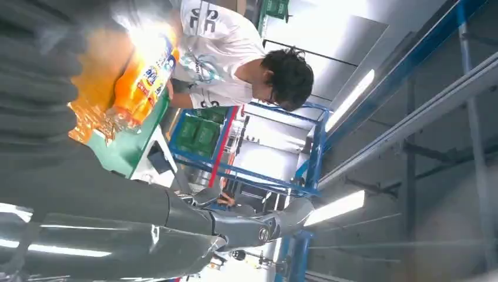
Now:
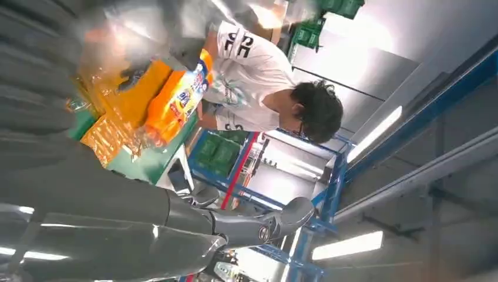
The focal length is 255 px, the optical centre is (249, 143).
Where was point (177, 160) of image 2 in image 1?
[155, 142]
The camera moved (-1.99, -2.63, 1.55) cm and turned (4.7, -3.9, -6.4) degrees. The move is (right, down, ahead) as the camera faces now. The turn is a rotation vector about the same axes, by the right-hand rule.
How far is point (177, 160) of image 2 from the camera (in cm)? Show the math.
Same point in image 1: (155, 142)
Lens distortion: small
With the camera's turn undone = (155, 142) rotated by (-4.7, 3.9, 6.4) degrees = (174, 153)
Shift in y = 153 - 160 = -7 px, too small to triangulate
Depth ≈ 101.8 cm
